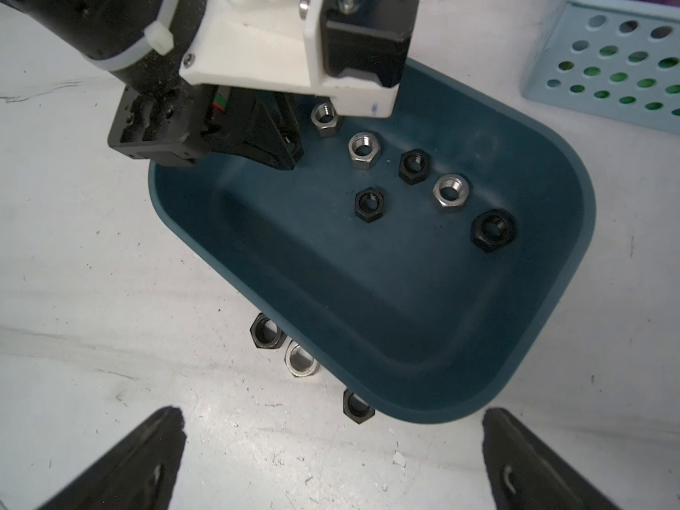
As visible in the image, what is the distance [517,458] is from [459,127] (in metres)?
0.179

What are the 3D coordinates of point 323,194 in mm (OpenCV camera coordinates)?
(-13, -45, 248)

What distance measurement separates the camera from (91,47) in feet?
0.384

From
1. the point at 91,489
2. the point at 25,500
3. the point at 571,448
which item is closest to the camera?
the point at 91,489

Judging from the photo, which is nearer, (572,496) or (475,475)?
(572,496)

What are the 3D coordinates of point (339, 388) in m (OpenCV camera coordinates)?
(-0.001, 0.086, 0.217)

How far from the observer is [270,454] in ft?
0.703

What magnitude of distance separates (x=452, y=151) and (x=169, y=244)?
0.238m

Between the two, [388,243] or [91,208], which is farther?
[91,208]

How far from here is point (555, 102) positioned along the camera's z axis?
0.754 ft

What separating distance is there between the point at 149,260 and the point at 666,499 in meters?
0.374

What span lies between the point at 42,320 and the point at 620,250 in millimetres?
450

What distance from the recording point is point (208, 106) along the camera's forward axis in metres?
0.138

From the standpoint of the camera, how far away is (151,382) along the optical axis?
23.7 cm

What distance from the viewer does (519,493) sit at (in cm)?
8.3

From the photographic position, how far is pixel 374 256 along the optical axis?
9.12 inches

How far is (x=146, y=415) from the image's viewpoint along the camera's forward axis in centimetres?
23.2

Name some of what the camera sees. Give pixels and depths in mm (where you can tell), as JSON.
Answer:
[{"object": "desktop", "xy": [46, 259], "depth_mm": 275}, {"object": "storage box", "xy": [332, 283], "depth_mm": 231}, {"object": "silver nut", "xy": [301, 357]}]
